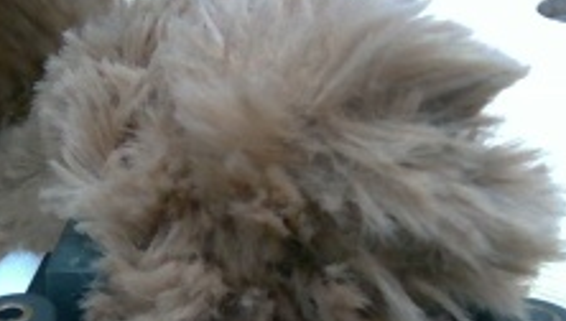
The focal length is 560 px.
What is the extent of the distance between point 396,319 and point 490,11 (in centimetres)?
33.9

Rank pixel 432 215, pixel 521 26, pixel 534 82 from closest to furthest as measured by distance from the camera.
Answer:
pixel 432 215 < pixel 534 82 < pixel 521 26

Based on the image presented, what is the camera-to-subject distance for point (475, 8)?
0.378 m

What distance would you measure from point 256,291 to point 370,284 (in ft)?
0.046

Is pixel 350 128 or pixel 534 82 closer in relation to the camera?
pixel 350 128

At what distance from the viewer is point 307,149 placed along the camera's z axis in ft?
0.237

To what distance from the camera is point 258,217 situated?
7.0 centimetres

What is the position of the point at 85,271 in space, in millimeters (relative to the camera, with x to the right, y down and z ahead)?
(-27, 15, 72)

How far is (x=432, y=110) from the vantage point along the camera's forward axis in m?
0.080

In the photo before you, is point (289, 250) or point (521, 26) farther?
point (521, 26)

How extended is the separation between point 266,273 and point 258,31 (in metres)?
0.036

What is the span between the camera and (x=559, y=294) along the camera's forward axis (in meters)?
0.185

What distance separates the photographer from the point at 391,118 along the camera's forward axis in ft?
0.256

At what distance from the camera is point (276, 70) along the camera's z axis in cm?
7.9

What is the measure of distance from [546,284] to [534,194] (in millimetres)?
127

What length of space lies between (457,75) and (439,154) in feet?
0.039

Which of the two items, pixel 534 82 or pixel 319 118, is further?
pixel 534 82

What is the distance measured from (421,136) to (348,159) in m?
0.011

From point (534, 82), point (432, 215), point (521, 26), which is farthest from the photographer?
point (521, 26)

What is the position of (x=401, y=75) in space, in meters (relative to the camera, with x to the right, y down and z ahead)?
(0.015, -0.011, 0.079)

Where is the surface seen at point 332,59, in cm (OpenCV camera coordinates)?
(0.6, -1.4, 7.9)

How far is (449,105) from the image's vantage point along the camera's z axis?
0.263ft

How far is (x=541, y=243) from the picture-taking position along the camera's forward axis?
0.074 metres
